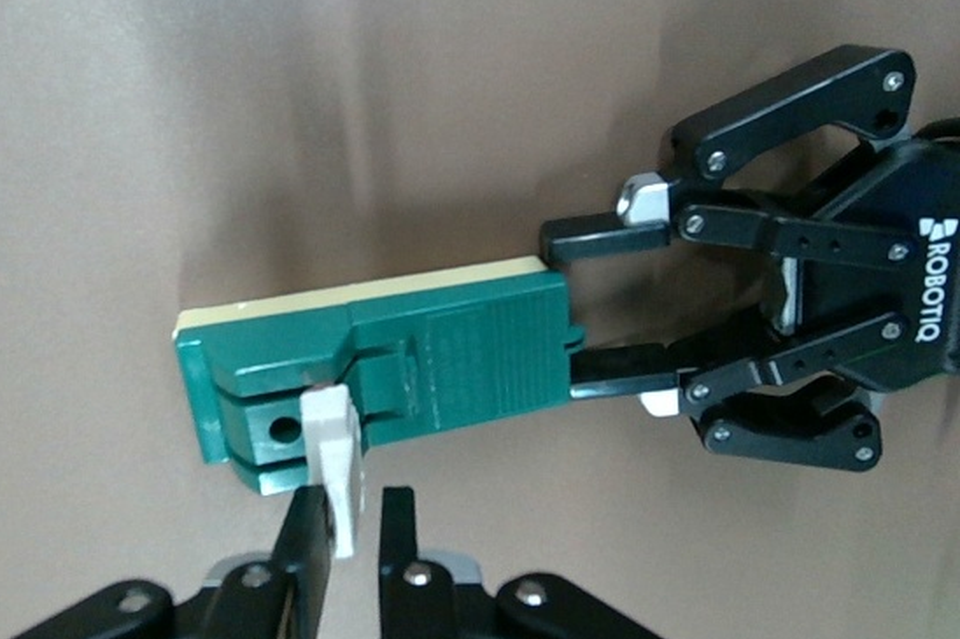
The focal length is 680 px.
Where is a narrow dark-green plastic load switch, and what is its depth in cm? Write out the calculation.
Pixel: (463, 347)
Endpoints: (192, 407), (580, 346)
Apparent span = sqrt((580 - 192)^2 + (407 - 346)^2) = 393 px
Actual span: about 12.0 cm
Depth = focal length * actual span / apparent span = 680 * 12.0 / 393 = 20.8 cm
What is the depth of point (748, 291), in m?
0.25
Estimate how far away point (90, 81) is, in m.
0.19
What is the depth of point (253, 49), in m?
0.19
